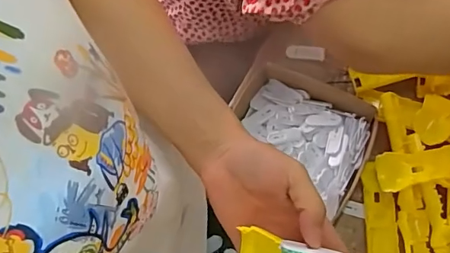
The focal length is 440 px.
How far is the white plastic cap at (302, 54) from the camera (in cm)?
67.6
